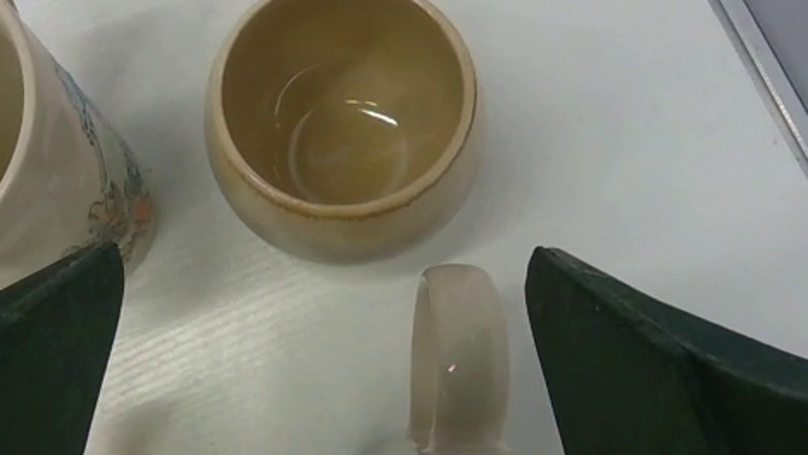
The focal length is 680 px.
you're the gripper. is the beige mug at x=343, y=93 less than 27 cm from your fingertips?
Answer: Yes
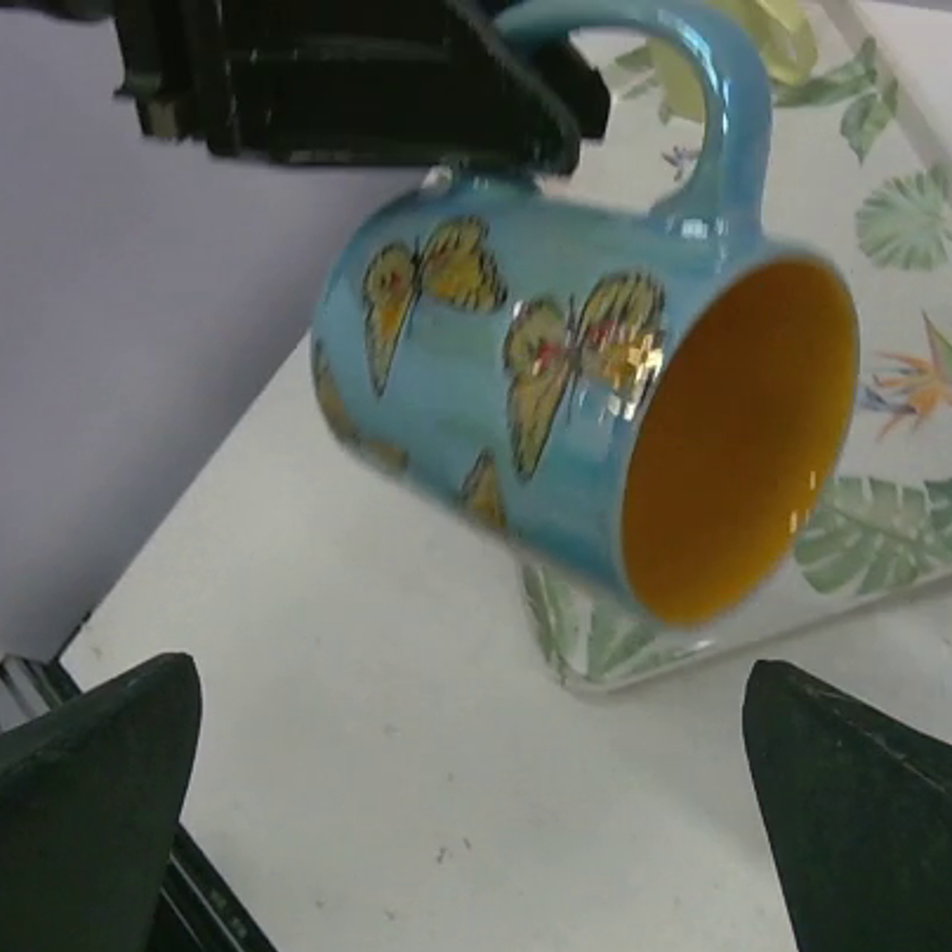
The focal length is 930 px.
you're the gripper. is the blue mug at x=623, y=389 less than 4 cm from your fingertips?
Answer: No
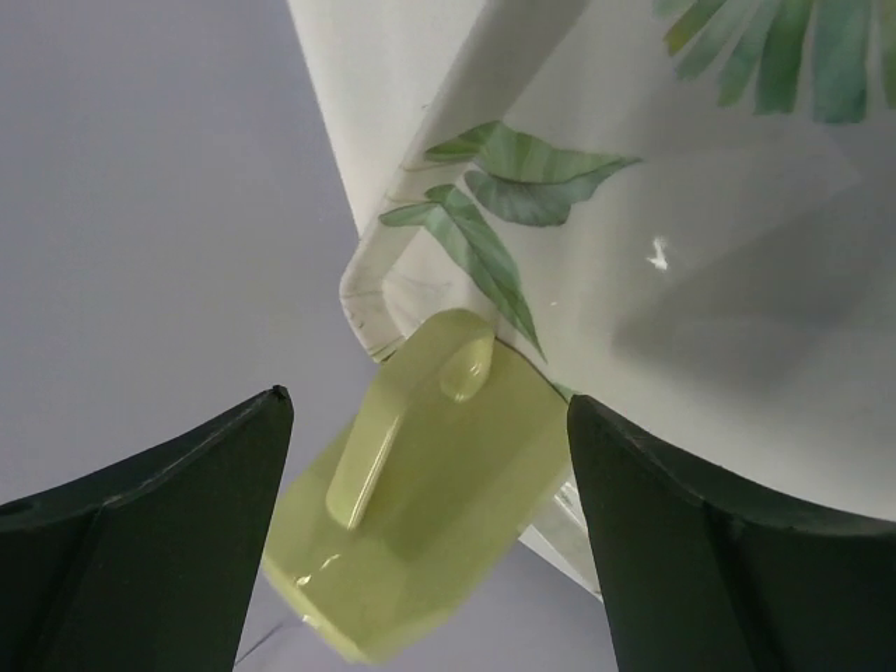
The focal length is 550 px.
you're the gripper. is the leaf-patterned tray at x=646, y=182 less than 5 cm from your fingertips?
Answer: No
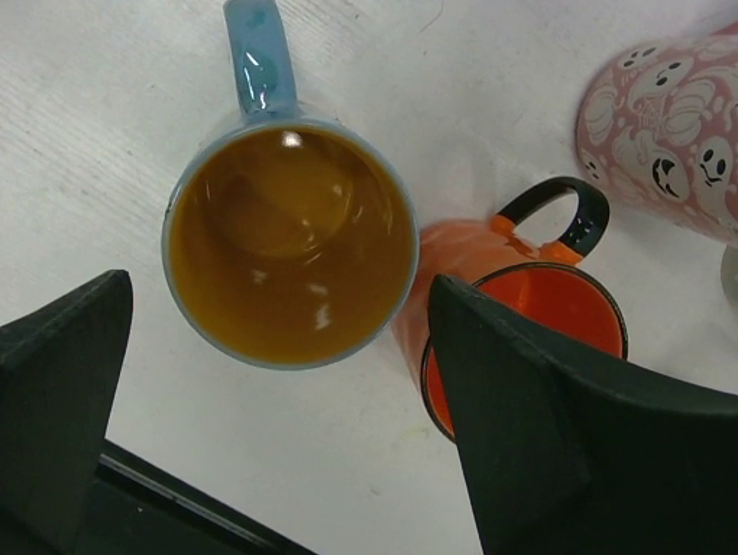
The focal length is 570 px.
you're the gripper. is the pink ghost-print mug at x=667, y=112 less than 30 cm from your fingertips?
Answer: Yes
